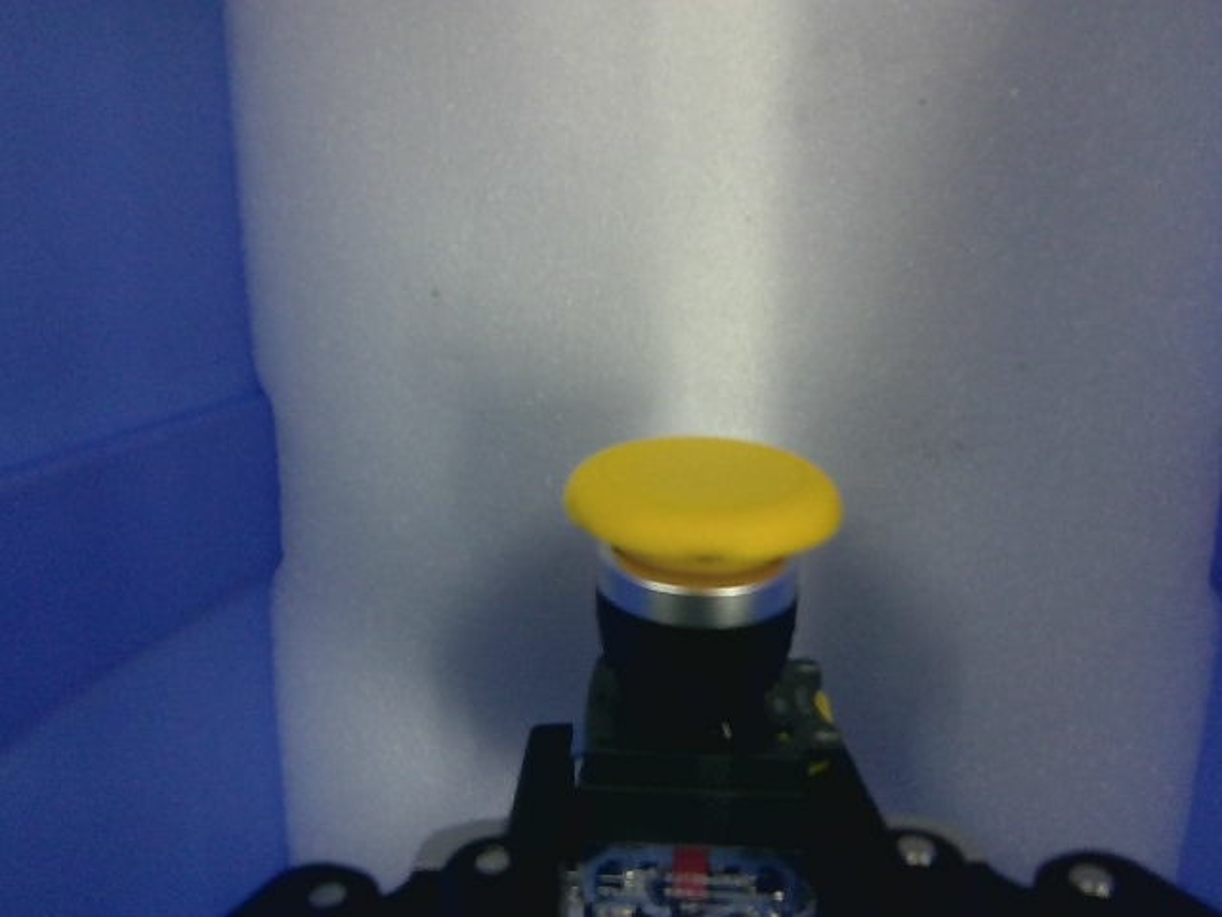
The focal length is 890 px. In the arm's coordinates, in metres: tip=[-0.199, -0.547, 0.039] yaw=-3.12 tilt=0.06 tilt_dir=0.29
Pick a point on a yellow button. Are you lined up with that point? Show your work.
Yellow button: at (703, 507)
Where the gripper would land: (680, 778)
Offset right in the image ≈ 0.004 m
Offset up in the image ≈ 0.054 m
Image right, in the arm's axes = (cos(yaw), sin(yaw)) = (cos(-3.12), sin(-3.12)) = (-1.000, -0.022)
Image up, in the arm's axes = (-sin(yaw), cos(yaw)) = (0.022, -1.000)
Move = offset right × image right + offset up × image up = 0.004 × (-1.000, -0.022) + 0.054 × (0.022, -1.000) = (-0.003, -0.054) m
Target = tip + move = (-0.199, -0.547) + (-0.003, -0.054) = (-0.202, -0.601) m
Length of the move = √((-0.003)² + (-0.054)²) = 0.054 m
Lined up (within 0.02 m)? 0.054 ≥ 0.02, so no
